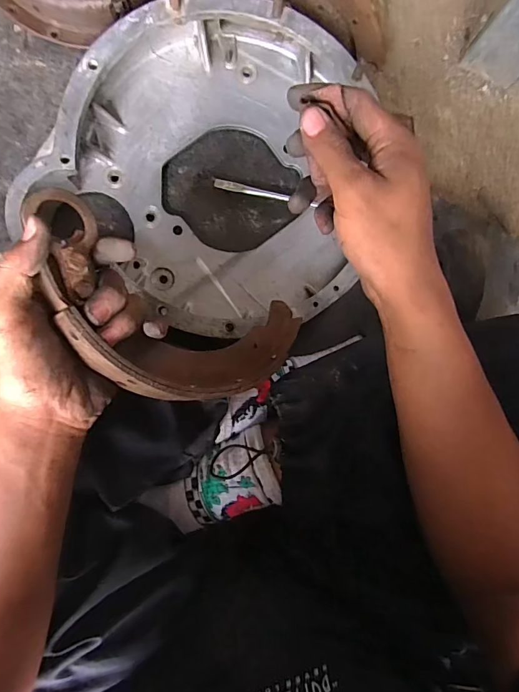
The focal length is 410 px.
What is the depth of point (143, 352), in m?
0.297
